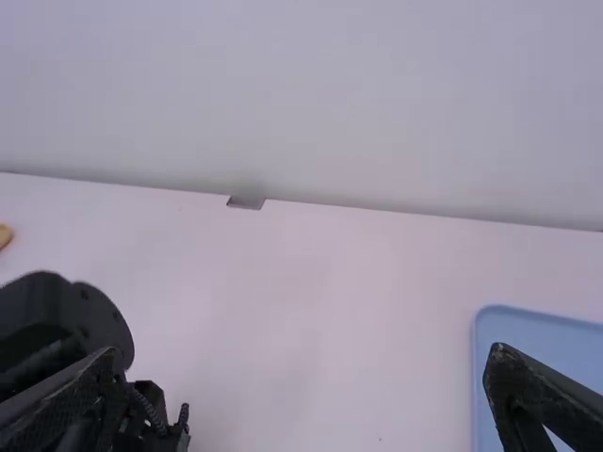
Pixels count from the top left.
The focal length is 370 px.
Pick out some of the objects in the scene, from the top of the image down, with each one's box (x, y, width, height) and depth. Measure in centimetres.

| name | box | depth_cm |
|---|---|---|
| light brown wooden object | [0, 223, 13, 27] | 61.1 |
| blue tray | [473, 306, 130, 146] | 40.8 |

